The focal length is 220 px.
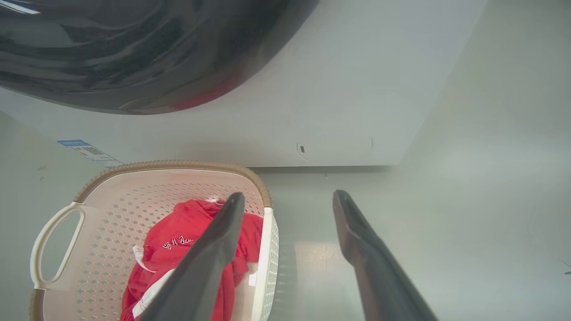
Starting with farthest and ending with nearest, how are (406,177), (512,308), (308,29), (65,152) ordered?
(65,152), (406,177), (512,308), (308,29)

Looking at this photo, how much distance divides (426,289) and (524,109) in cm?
33.4

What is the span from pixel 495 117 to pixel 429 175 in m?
0.150

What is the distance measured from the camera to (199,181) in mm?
315

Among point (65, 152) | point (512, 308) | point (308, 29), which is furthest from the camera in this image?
point (65, 152)

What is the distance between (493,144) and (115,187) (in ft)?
1.884

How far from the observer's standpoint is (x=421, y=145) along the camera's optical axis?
371 mm

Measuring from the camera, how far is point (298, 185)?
0.382 meters

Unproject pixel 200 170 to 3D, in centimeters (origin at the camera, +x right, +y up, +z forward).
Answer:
(-11.3, 1.1, 29.1)

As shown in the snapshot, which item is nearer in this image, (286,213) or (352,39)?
(352,39)

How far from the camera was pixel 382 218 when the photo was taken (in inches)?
13.16

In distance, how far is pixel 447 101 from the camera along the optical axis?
15.28 inches

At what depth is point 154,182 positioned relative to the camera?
32.2cm

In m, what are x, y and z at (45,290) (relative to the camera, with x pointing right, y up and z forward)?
(-0.288, -0.135, 0.246)

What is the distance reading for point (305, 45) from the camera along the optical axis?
7.01 inches

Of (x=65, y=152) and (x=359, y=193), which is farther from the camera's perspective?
(x=65, y=152)

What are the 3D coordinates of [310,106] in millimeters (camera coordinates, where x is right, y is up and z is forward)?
(27, 80, 240)

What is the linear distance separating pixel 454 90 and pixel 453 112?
0.052 m

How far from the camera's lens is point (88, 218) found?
0.302 meters

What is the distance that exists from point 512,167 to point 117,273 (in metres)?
0.609

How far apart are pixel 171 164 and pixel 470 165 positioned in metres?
0.439

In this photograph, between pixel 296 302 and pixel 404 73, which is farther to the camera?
pixel 296 302

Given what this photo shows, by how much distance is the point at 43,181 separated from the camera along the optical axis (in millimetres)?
521
